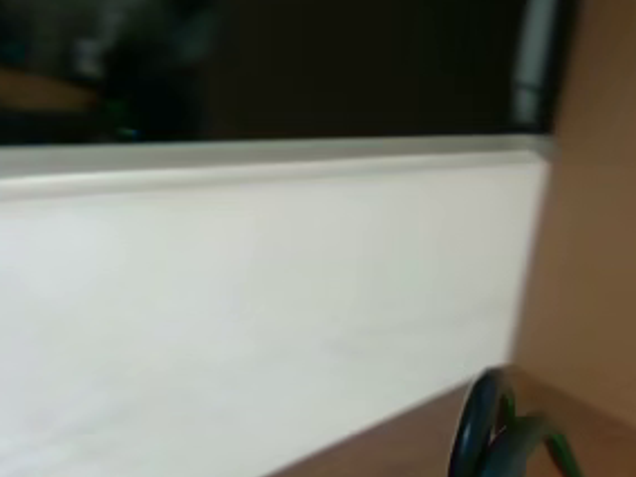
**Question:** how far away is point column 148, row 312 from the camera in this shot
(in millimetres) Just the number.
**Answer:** 677

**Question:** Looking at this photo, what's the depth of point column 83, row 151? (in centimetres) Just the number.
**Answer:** 64.6

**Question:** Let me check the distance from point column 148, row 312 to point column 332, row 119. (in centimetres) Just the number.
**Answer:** 33.9

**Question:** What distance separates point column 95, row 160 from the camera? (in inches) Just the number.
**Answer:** 25.0

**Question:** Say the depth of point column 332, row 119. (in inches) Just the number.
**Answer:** 35.0

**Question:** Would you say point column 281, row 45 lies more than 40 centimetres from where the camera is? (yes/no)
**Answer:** Yes

